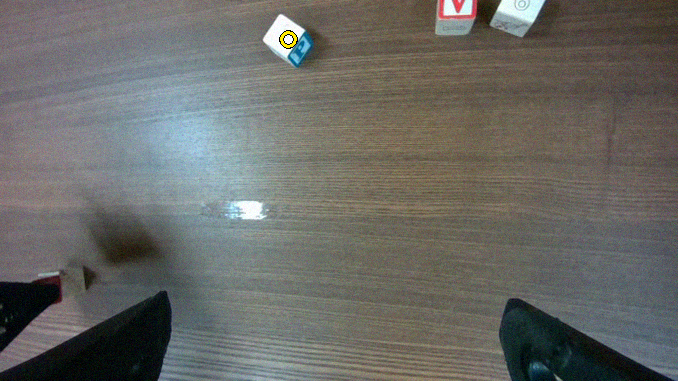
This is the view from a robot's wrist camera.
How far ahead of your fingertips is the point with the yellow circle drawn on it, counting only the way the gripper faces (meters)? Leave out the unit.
0.271
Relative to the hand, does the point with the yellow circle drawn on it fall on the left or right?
left
